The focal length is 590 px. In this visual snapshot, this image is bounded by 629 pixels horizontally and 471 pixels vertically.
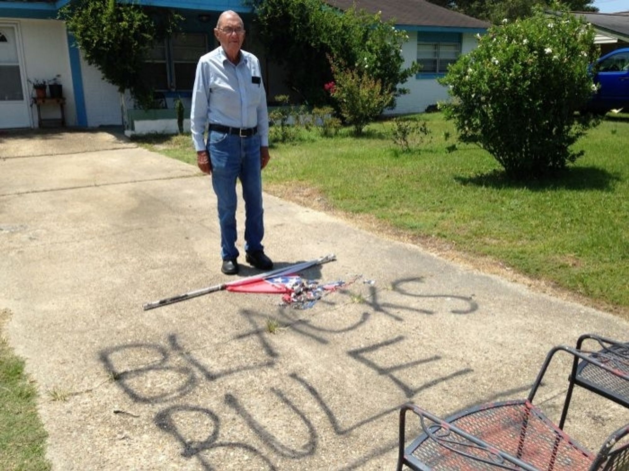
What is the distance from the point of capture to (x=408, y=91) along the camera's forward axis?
615 inches

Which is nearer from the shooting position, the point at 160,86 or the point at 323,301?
the point at 323,301

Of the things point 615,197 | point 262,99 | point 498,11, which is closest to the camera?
point 262,99

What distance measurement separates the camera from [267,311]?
13.4 feet

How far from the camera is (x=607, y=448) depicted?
1.49 meters

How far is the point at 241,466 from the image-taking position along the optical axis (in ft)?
8.33

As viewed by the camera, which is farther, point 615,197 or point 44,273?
point 615,197

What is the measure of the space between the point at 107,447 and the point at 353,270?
103 inches

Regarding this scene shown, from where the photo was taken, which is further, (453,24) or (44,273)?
(453,24)

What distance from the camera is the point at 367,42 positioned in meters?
14.8

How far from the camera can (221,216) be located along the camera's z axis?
468 cm

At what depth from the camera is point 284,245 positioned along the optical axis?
18.1 ft

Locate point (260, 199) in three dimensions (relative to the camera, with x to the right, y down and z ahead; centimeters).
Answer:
(-44, -29, 479)

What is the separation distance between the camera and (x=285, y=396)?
3062 millimetres

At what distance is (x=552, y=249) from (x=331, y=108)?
907cm

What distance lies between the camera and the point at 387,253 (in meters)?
5.29

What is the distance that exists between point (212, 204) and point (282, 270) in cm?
259

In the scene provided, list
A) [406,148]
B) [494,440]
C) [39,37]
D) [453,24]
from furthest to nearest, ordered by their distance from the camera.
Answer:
[453,24], [39,37], [406,148], [494,440]

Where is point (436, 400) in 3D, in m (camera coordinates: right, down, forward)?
(0.63, 0.85, 3.02)

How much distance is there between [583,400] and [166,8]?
1290 centimetres

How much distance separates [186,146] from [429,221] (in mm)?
6732

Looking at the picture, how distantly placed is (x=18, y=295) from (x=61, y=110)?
11130 mm

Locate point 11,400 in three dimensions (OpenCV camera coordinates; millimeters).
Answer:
(-1529, 829, 2965)
